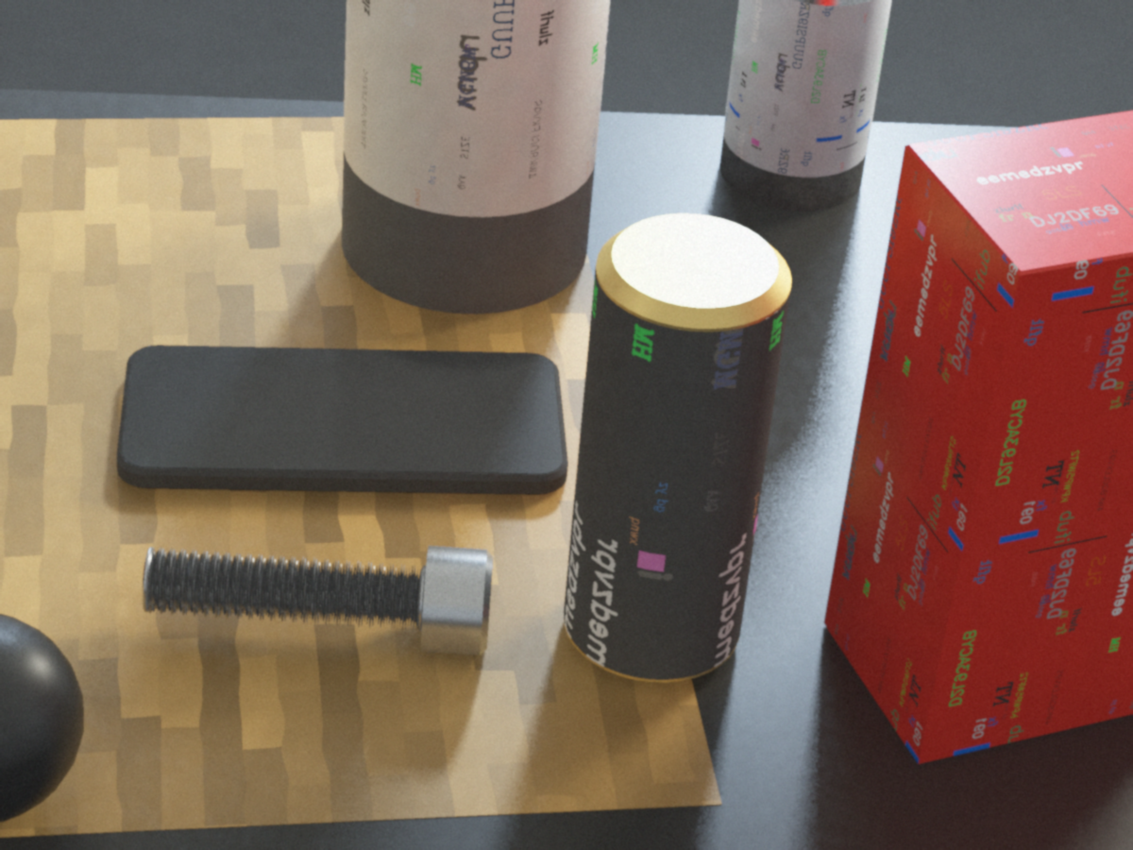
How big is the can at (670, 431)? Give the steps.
Real span ≈ 13.9 cm
Edge pixels: (635, 680), (701, 216)
Span in the image = √((701 - 635)² + (680 - 216)²) = 469 px
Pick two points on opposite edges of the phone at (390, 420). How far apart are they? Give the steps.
Real span ≈ 14.1 cm
Edge pixels: (120, 416), (563, 423)
Span in the image = √((563 - 120)² + (423 - 416)²) = 443 px
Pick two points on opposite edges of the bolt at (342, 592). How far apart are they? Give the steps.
Real span ≈ 10.0 cm
Edge pixels: (142, 579), (489, 602)
Span in the image = √((489 - 142)² + (602 - 579)²) = 348 px
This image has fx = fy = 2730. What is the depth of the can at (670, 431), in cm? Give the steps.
Distance from the camera = focal length · real span / span in the image = 2730 · 13.9 / 469 = 80.9 cm
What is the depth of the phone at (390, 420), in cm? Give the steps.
Distance from the camera = focal length · real span / span in the image = 2730 · 14.1 / 443 = 86.9 cm
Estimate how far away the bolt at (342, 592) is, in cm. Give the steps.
Distance from the camera = focal length · real span / span in the image = 2730 · 10.0 / 348 = 78.4 cm
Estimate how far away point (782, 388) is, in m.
0.919
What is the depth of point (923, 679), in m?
0.765
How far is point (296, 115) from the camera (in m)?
1.036
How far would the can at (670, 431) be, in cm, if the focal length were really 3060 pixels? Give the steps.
Distance from the camera = focal length · real span / span in the image = 3060 · 13.9 / 469 = 90.7 cm
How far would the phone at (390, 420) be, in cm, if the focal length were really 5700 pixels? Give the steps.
Distance from the camera = focal length · real span / span in the image = 5700 · 14.1 / 443 = 181.4 cm
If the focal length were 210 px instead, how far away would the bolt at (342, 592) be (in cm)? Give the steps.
Distance from the camera = focal length · real span / span in the image = 210 · 10.0 / 348 = 6.0 cm
